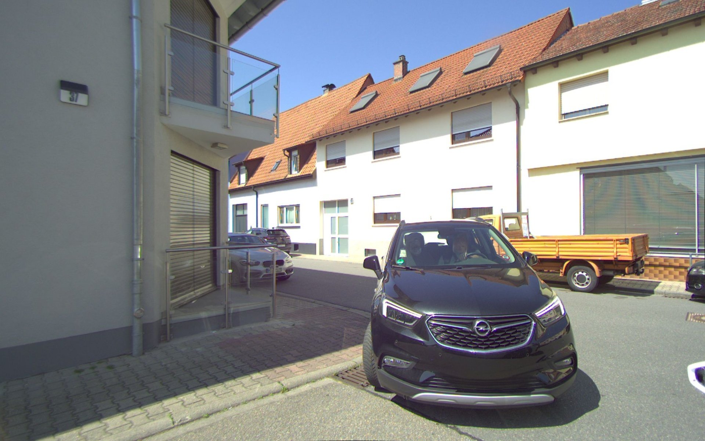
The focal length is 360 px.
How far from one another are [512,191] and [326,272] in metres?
7.05

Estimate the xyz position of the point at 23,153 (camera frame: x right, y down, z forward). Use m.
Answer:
(-3.41, -0.69, 3.72)

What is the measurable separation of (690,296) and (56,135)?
11.5 metres

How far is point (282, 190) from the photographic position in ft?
75.9

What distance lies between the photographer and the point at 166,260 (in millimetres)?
5144

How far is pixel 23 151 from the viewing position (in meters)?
3.73

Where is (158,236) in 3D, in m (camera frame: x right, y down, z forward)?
(-2.64, 0.16, 4.84)

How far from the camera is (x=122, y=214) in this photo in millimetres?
4364

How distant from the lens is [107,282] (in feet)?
13.9

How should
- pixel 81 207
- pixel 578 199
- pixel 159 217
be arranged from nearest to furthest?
pixel 81 207, pixel 159 217, pixel 578 199

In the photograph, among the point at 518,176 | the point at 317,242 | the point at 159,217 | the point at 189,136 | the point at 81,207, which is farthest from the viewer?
the point at 317,242

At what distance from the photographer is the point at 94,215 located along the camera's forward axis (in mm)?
4189

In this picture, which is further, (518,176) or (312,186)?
(312,186)

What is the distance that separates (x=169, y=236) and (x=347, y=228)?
1357 cm

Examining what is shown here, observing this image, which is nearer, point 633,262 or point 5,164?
point 5,164

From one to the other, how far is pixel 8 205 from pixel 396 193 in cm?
1404

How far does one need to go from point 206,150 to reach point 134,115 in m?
2.12

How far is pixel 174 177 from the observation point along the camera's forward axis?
5.53 m

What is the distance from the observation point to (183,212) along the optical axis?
228 inches

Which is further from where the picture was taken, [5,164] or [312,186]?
[312,186]

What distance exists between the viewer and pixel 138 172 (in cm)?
448

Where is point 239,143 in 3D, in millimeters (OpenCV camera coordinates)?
(-1964, -1295, 6130)

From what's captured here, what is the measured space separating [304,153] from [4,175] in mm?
18846
